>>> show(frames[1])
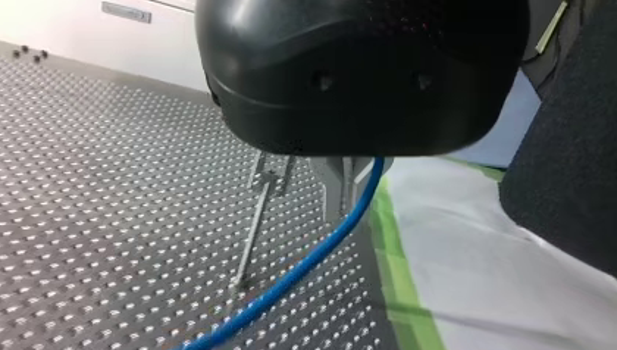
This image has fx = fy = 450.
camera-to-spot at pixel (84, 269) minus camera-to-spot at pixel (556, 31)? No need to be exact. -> -741mm
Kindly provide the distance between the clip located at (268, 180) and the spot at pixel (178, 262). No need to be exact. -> 131mm
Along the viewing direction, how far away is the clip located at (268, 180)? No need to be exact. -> 369mm
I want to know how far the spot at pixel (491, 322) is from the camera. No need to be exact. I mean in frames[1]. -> 485mm
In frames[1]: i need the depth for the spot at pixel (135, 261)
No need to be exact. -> 410mm
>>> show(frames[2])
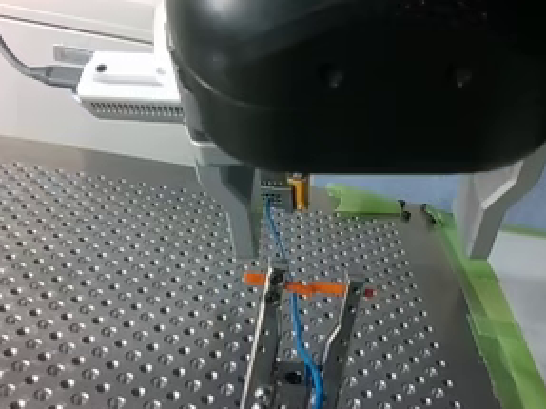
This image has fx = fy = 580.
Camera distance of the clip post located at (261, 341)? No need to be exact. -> 185mm
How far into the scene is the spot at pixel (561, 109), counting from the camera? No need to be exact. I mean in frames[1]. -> 728mm
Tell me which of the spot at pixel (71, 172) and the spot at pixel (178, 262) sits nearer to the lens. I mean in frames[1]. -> the spot at pixel (178, 262)
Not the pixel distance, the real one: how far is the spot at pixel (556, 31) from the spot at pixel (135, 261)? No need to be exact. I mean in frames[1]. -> 1143mm
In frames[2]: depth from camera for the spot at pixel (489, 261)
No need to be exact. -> 571mm
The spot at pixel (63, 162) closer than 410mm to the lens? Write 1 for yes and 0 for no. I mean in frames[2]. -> 0
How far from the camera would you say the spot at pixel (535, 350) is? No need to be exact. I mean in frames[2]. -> 444mm
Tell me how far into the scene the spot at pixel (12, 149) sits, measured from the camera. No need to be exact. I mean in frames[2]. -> 620mm
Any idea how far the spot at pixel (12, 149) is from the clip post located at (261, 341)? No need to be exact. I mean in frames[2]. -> 518mm
